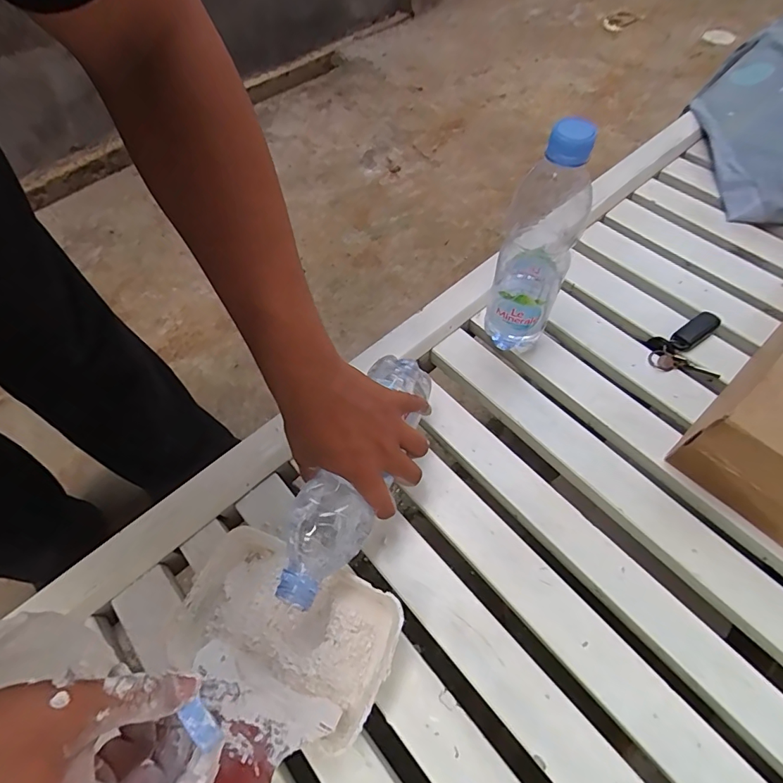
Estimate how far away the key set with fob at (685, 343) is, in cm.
50.5
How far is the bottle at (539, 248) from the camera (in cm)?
42.4
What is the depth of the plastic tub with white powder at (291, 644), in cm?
36.9
